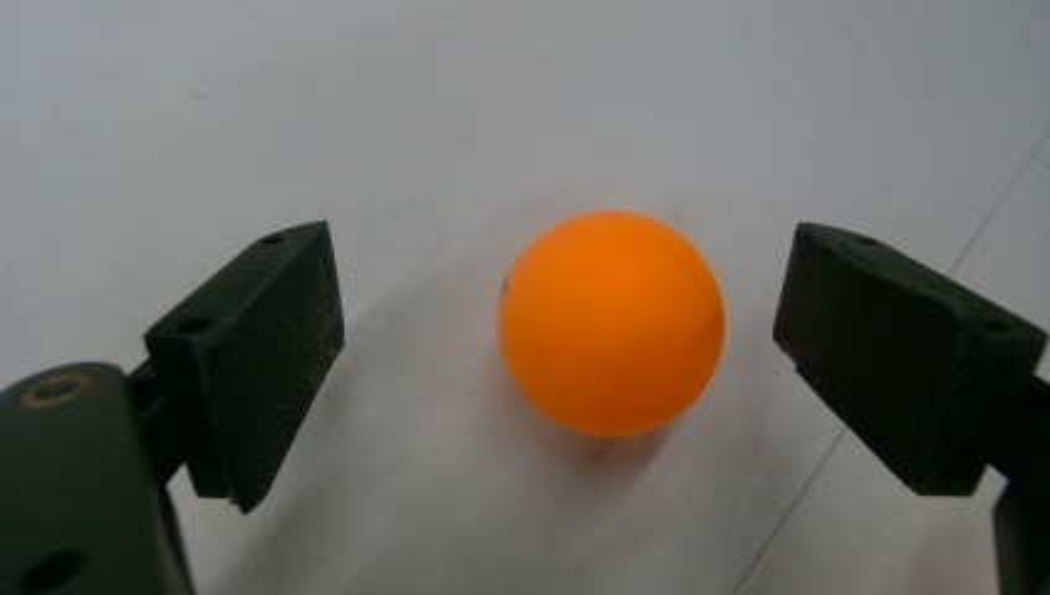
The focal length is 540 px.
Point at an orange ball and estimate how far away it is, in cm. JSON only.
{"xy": [610, 301], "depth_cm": 8.0}
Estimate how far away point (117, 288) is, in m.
0.111
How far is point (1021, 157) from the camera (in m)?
0.146
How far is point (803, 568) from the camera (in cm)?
10.5
